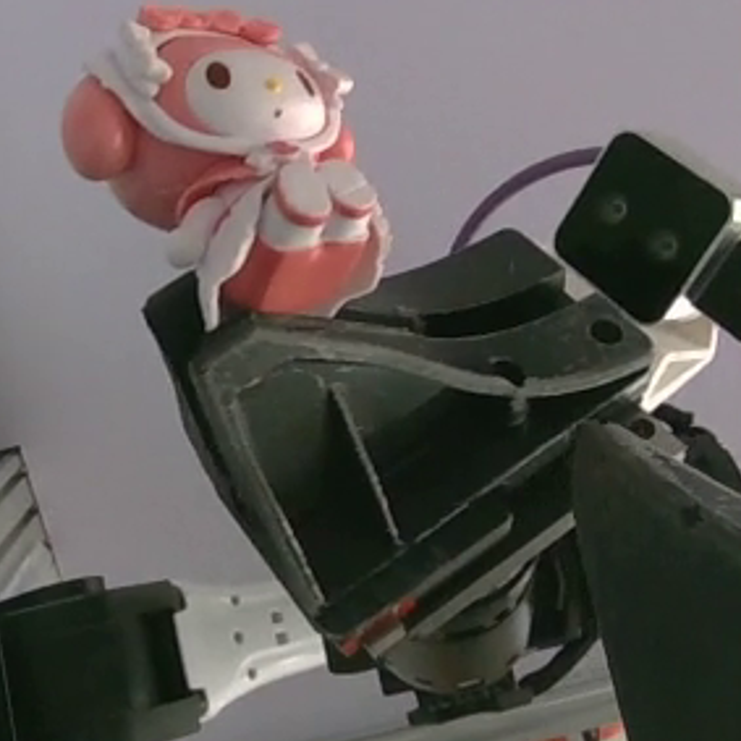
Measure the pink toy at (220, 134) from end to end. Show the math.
Actual size ≈ 6.1 cm
Edges: (128, 24), (355, 296)
Size in pixels = sqrt((355 - 128)^2 + (296 - 24)^2) = 354 px
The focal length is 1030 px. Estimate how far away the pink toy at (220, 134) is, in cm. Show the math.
Depth = focal length * actual size / size in pixels = 1030 * 6.1 / 354 = 17.7 cm
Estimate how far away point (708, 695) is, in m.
0.101
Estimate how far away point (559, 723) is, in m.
0.804
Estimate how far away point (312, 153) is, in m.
0.177
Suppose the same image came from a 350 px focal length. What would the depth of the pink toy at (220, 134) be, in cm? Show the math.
Depth = focal length * actual size / size in pixels = 350 * 6.1 / 354 = 6.0 cm
